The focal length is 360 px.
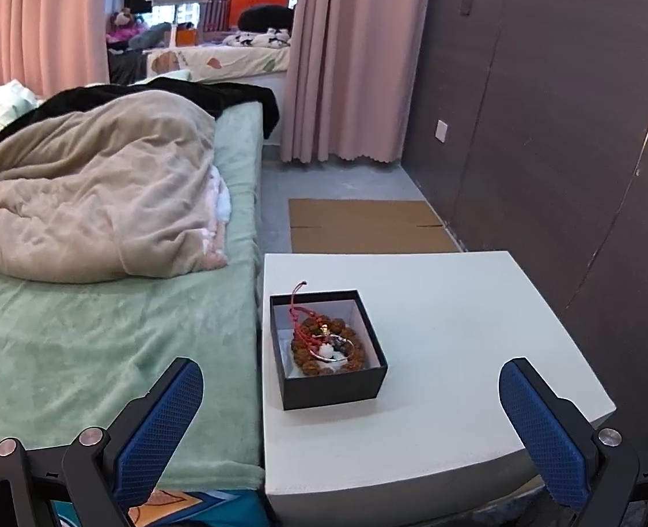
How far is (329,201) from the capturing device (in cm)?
163.6

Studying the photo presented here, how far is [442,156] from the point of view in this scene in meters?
1.54

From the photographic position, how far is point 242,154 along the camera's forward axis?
0.91 metres

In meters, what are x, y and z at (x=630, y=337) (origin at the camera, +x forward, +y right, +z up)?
(0.580, 0.704, -0.178)

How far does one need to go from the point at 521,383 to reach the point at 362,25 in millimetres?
1811

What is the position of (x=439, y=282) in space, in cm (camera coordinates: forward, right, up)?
(53.4, 18.0, -3.0)

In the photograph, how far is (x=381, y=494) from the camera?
1.038 ft

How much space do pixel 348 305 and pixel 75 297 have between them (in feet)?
1.32

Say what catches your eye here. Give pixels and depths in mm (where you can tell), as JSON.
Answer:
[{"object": "bed", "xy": [58, 335], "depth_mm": 375}, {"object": "white table", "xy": [462, 317], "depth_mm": 476}, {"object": "brown bead bracelet", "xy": [326, 354]}, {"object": "red cord", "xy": [302, 317]}]

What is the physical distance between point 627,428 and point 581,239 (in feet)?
1.68

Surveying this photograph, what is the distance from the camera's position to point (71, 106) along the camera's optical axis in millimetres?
670

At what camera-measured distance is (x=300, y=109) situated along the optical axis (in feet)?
5.50

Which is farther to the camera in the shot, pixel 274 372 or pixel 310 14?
pixel 310 14

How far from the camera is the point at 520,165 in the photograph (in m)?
0.99

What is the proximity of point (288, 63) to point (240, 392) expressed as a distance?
1.60 metres

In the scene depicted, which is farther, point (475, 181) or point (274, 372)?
point (475, 181)

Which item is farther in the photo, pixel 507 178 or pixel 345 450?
pixel 507 178

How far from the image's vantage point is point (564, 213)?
0.82 m
